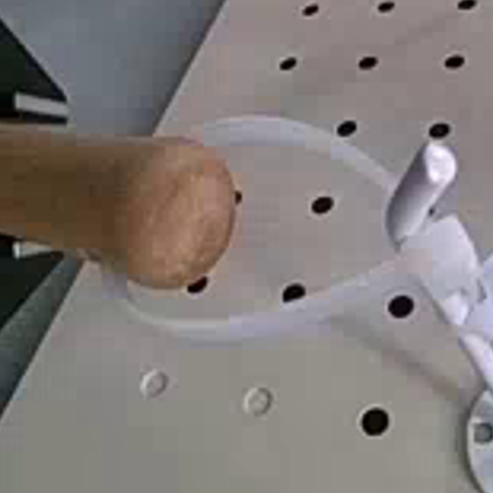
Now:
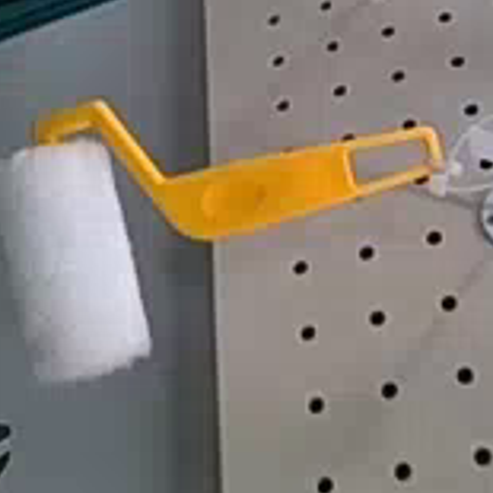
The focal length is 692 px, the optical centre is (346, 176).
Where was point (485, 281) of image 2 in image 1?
out of view
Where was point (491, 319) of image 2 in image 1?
out of view
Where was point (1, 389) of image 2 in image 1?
[33, 52]
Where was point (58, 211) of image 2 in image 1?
out of view
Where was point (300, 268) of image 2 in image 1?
out of view
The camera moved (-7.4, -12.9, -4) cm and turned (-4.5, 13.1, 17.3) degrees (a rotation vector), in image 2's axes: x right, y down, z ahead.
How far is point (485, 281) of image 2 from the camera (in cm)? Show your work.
Match in image 1: out of view, so can't triangulate
Estimated depth ≈ 27.2 cm
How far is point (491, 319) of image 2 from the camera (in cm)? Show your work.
Match in image 1: out of view, so can't triangulate
Estimated depth ≈ 26.4 cm
